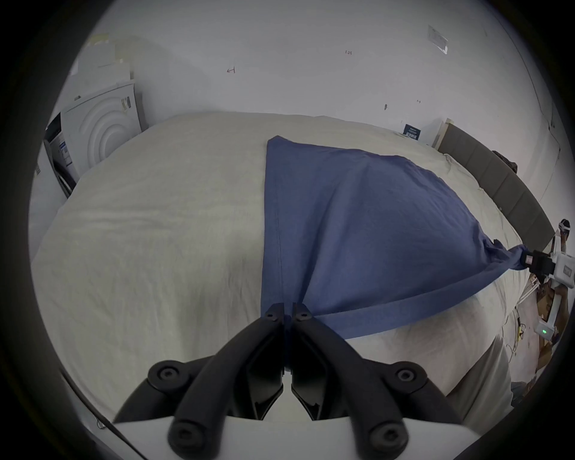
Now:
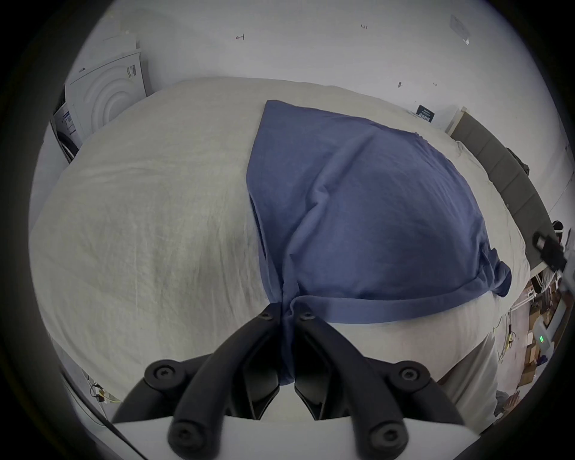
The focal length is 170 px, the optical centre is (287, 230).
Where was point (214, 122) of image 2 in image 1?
[217, 167]
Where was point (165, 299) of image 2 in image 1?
hidden
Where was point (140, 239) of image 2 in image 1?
[159, 300]
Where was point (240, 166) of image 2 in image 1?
[252, 219]
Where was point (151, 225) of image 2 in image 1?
[169, 286]
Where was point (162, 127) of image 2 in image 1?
[163, 170]
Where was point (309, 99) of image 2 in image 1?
[304, 135]
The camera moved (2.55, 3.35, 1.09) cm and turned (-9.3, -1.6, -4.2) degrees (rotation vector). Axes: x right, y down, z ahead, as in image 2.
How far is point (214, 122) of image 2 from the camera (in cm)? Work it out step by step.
Match in image 1: (217, 167)
Lens distortion: too large to triangulate
Estimated depth ≈ 28.4 cm
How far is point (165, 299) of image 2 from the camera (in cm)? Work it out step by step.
Match in image 1: hidden, so can't triangulate
Estimated depth ≈ 12.6 cm
